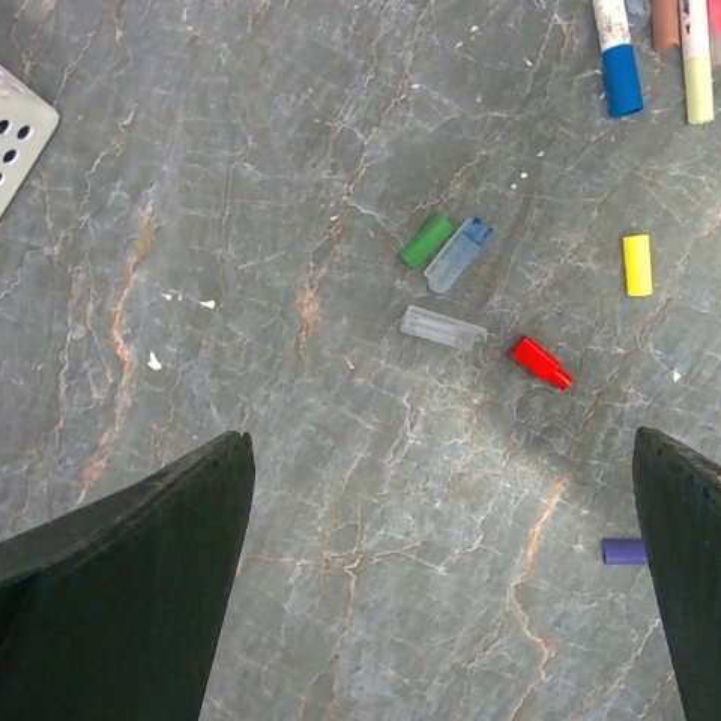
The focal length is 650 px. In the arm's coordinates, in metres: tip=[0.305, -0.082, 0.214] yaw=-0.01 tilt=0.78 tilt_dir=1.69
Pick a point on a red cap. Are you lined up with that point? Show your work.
Red cap: at (529, 353)
Spot straight below the gripper: (489, 354)
Offset right in the image ≈ 0.021 m
Offset up in the image ≈ 0.001 m
Image right, in the arm's axes = (cos(yaw), sin(yaw)) = (cos(-0.01), sin(-0.01)) = (1.000, -0.010)
Image up, in the arm's axes = (-sin(yaw), cos(yaw)) = (0.010, 1.000)
Move = offset right × image right + offset up × image up = 0.021 × (1.000, -0.010) + 0.001 × (0.010, 1.000) = (0.021, 0.001) m
Goal = tip + move = (0.305, -0.082) + (0.021, 0.001) = (0.326, -0.081) m
Length of the move = √(0.021² + 0.001²) = 0.021 m
Lined up (within 0.02 m)? 0.021 ≥ 0.02, so no
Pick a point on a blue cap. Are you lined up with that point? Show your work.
Blue cap: at (622, 78)
Spot straight below the gripper: (489, 354)
Offset right in the image ≈ 0.065 m
Offset up in the image ≈ 0.136 m
Image right, in the arm's axes = (cos(yaw), sin(yaw)) = (cos(-0.01), sin(-0.01)) = (1.000, -0.010)
Image up, in the arm's axes = (-sin(yaw), cos(yaw)) = (0.010, 1.000)
Move = offset right × image right + offset up × image up = 0.065 × (1.000, -0.010) + 0.136 × (0.010, 1.000) = (0.066, 0.135) m
Goal = tip + move = (0.305, -0.082) + (0.066, 0.135) = (0.371, 0.053) m
Length of the move = √(0.066² + 0.135²) = 0.150 m
Lined up (within 0.02 m)? 0.150 ≥ 0.02, so no
